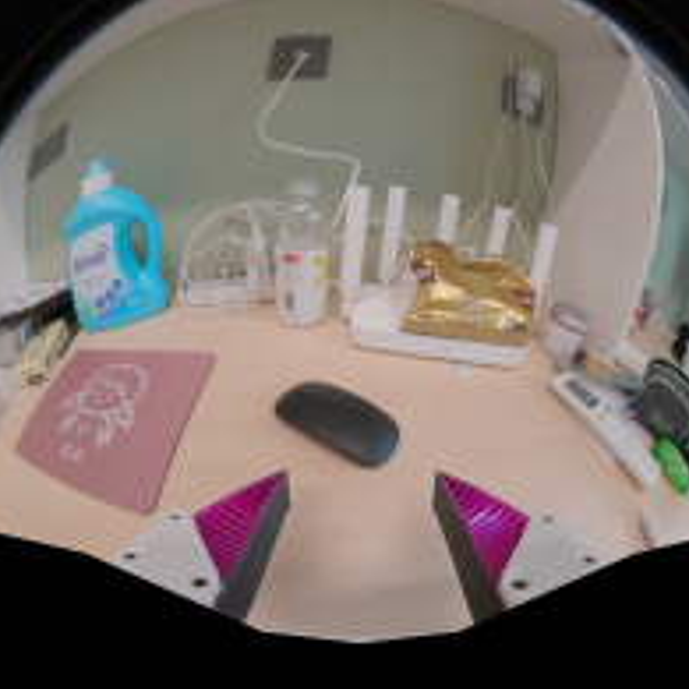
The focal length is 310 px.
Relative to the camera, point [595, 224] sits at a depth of 32.5 centimeters.
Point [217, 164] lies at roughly 39.1 centimeters from the camera.
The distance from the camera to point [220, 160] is 38.9 centimeters.
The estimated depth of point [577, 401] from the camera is 27.2 centimeters.
